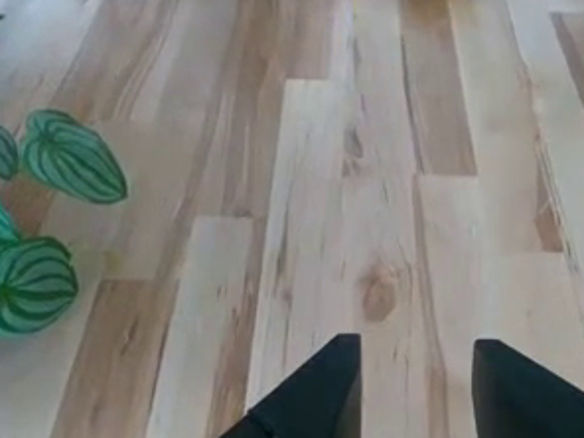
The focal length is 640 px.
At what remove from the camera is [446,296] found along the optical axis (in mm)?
344

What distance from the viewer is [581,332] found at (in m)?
0.324

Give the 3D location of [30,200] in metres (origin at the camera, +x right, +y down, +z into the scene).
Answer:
(-0.157, -0.010, 0.408)

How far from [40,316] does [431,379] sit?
19.3 cm

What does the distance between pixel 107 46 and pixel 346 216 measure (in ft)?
0.857

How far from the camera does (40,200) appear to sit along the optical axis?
0.408 m

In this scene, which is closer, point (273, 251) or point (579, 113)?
point (273, 251)

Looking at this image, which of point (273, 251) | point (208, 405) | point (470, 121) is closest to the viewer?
point (208, 405)

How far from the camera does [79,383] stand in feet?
1.046

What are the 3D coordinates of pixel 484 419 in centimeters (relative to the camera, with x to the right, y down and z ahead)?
(2.9, 3.0, 9.3)

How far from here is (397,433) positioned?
291 millimetres

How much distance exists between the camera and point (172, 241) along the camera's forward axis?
1.253 ft

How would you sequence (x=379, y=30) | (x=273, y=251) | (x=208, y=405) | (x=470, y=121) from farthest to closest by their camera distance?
1. (x=379, y=30)
2. (x=470, y=121)
3. (x=273, y=251)
4. (x=208, y=405)

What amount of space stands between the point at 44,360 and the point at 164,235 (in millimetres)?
96

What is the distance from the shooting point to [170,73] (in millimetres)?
502

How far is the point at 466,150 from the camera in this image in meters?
0.430

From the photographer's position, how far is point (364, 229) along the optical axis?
382 millimetres

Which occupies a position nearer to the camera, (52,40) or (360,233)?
(360,233)

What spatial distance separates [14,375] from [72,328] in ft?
0.114

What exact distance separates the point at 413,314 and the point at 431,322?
0.011 m

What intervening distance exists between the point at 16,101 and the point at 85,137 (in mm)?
167

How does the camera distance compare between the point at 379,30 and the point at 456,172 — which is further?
the point at 379,30

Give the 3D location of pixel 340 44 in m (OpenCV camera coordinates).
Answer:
(0.040, -0.140, 0.524)
